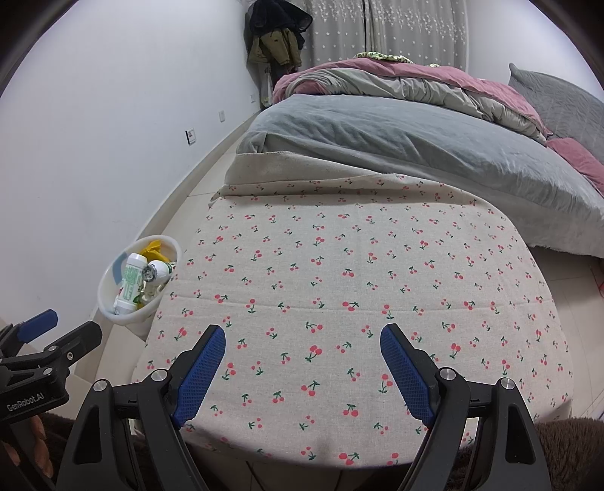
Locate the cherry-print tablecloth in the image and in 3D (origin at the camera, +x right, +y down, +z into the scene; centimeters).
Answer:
(359, 283), at (6.6, 2.1, 26.8)

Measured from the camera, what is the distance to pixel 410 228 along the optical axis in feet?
1.067

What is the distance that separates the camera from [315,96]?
79.0 centimetres

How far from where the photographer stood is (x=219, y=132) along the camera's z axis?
139.8cm

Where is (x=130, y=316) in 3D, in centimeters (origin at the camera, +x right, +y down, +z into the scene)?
(-25.1, 7.4, 26.4)

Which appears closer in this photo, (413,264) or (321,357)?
(321,357)

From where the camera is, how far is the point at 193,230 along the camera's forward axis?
2.939 ft

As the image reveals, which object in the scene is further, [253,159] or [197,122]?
[197,122]

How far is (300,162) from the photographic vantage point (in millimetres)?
352

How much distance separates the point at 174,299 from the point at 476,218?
50.3 centimetres

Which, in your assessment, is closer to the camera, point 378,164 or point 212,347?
point 212,347

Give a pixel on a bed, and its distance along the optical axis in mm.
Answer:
(415, 132), 356 mm

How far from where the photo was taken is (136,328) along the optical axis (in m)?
0.296

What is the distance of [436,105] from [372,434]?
4.203 feet

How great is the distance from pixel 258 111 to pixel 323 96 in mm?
1903

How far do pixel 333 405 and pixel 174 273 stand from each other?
26.8 centimetres

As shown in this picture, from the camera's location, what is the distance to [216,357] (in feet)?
0.320

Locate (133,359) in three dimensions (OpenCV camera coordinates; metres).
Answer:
(-0.512, 0.282, 0.524)

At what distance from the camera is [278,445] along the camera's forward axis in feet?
0.521
